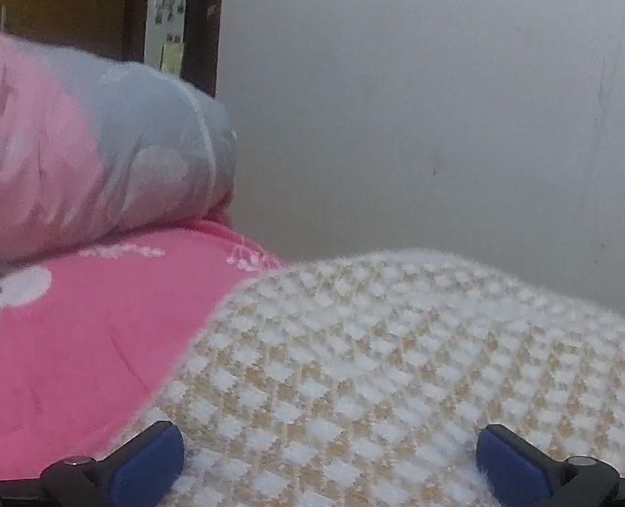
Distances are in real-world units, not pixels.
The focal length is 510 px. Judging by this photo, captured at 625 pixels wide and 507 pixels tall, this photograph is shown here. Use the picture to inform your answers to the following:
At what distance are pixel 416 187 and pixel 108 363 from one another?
1.00 m

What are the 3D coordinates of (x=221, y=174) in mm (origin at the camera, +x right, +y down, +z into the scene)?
(-119, -105, 670)

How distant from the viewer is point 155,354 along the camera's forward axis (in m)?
0.36

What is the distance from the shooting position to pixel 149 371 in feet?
1.12

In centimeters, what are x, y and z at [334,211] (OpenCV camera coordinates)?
(5.9, -11.7, 142.6)

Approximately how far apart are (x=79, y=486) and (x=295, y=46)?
147.7 cm

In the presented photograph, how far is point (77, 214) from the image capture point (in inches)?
20.26

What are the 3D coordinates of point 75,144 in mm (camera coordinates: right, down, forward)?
(-257, -125, 514)

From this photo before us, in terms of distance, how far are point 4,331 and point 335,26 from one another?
47.07 inches

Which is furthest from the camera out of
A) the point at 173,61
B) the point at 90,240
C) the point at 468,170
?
the point at 173,61

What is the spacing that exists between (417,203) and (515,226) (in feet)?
0.84

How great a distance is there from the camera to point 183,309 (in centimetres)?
42.9

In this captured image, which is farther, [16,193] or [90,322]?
[16,193]

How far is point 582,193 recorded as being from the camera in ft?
3.14

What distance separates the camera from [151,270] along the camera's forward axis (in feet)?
1.64

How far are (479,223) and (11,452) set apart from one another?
1064mm

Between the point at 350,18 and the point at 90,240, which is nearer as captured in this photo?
the point at 90,240

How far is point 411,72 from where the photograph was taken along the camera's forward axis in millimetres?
1178

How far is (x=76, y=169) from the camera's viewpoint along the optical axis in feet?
1.67

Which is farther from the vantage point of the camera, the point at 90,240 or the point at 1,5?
the point at 1,5

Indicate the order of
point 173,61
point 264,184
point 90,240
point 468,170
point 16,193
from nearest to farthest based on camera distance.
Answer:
point 16,193, point 90,240, point 468,170, point 264,184, point 173,61

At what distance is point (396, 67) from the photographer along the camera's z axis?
120.1 cm

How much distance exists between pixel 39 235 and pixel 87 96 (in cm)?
18.8
